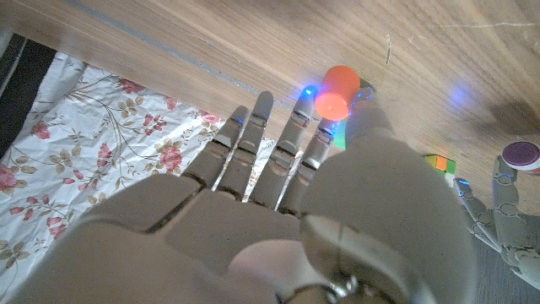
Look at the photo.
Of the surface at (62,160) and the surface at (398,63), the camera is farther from the surface at (62,160).
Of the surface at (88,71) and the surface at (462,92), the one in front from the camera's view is the surface at (462,92).
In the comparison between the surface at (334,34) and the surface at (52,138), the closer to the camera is the surface at (334,34).
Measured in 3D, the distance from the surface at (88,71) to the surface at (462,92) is 72.3 centimetres.
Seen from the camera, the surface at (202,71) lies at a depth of 32.4 centimetres.
